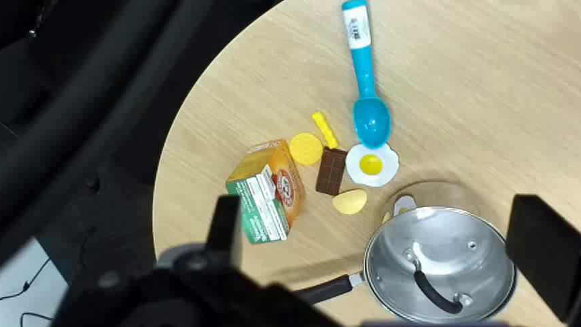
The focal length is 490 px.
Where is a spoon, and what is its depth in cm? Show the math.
Location: (371, 116)
Opposite edges: (348, 1), (377, 147)
Apparent span = sqrt((377 - 348)**2 + (147 - 1)**2) = 149 px
True span ~ 18.2 cm
Distance = focal length * true span / apparent span = 490 * 18.2 / 149 = 59.9 cm
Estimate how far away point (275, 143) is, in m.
0.678
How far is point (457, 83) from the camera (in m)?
0.595
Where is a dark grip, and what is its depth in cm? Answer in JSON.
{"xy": [452, 307], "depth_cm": 60.3}
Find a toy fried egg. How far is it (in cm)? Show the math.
Location: (371, 164)
Opposite edges: (346, 165), (398, 165)
Apparent span = 398 - 346 = 52 px
True span ~ 6.9 cm
Distance = focal length * true span / apparent span = 490 * 6.9 / 52 = 65.0 cm
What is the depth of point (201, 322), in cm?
11.1
